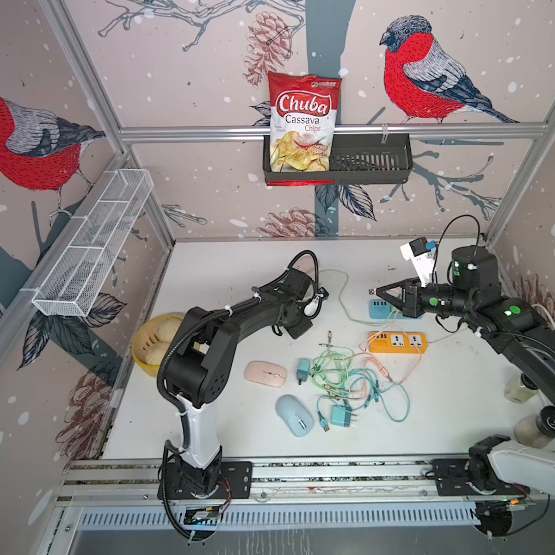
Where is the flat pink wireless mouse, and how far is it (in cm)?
(258, 372), 89.7 cm
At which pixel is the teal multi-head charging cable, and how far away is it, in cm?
(346, 397), 85.5 cm
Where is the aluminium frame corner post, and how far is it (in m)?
(69, 38), 0.756 m
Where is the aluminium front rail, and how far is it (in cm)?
(269, 491), 73.6 cm
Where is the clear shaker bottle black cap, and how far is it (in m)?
(521, 389), 0.812 m
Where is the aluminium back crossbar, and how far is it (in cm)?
(335, 129), 88.8 cm
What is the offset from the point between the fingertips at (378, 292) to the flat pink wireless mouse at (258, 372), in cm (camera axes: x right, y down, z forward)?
-28.2, 22.7, 18.7
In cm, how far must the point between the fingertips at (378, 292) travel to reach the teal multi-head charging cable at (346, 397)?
31.8
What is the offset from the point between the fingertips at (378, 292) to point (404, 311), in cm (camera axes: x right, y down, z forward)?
3.5, 3.0, -7.9
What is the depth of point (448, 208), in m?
1.197
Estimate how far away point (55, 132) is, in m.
0.758
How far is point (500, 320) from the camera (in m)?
0.508
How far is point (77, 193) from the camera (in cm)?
84.6
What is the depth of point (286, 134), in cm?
87.1
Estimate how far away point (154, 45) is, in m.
0.809
